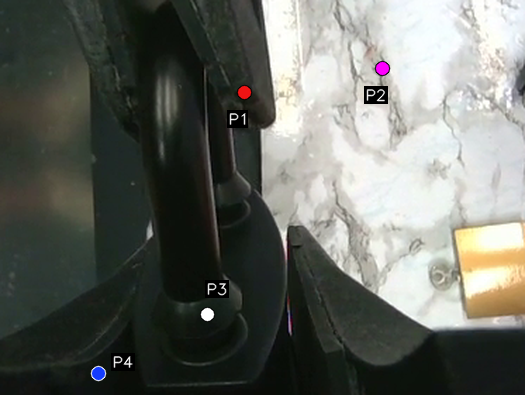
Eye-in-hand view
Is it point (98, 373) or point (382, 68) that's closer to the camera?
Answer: point (98, 373)
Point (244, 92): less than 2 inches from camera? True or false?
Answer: false
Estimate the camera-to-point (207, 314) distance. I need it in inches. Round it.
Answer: ~3 inches
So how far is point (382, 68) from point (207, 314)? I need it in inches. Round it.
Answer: ~15 inches
